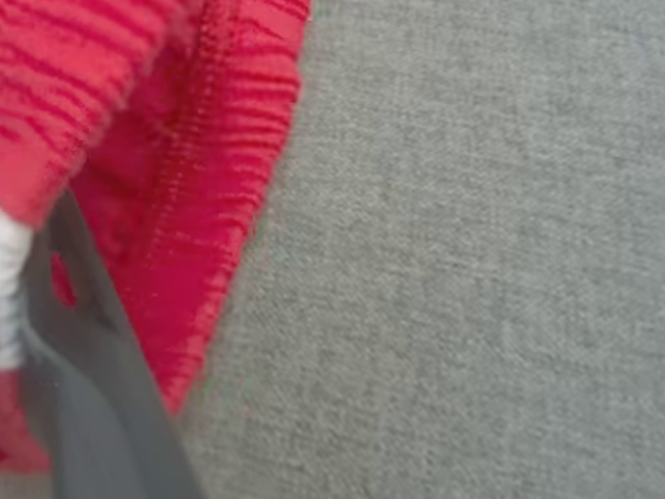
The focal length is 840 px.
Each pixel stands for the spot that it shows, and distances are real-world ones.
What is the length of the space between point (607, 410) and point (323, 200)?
5.0 cm

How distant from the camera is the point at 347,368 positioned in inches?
5.37

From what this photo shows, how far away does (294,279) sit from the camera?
143 millimetres

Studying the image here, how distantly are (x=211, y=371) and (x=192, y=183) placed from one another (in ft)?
0.11

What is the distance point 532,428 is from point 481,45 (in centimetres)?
7.3

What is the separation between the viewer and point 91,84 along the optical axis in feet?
0.30

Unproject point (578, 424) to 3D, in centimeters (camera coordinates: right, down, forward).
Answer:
(3.3, 2.4, 13.8)

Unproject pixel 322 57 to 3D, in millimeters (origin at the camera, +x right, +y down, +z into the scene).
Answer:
(-2, -37, 166)

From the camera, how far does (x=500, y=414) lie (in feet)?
0.45

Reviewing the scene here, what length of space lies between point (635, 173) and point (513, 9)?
0.132 feet

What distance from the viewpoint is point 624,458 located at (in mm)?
137

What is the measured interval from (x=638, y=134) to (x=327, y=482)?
82 mm

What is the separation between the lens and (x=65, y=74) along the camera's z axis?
3.58 inches

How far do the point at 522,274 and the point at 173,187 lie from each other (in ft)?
0.18

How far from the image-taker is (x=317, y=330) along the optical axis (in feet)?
0.46

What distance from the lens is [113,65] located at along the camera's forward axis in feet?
0.31

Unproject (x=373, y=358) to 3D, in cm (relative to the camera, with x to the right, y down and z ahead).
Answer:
(0.5, 1.6, 13.8)

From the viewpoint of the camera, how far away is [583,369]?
14.2 cm
